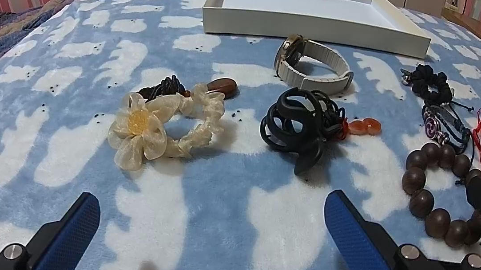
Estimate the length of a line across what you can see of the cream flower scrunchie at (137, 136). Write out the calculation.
True span ≈ 4.4 cm
Edge pixels: (162, 96), (171, 157)
Span in the image = √((171 − 162)² + (157 − 96)²) = 62 px
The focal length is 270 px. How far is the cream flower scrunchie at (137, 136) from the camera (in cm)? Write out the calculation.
Depth = focal length × true span / span in the image = 270 × 4.4 / 62 = 19.2 cm
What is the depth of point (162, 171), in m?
0.183
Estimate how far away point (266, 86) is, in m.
0.253
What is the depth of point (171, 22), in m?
0.374
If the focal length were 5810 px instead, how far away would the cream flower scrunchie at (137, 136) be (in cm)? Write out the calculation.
Depth = focal length × true span / span in the image = 5810 × 4.4 / 62 = 412.3 cm
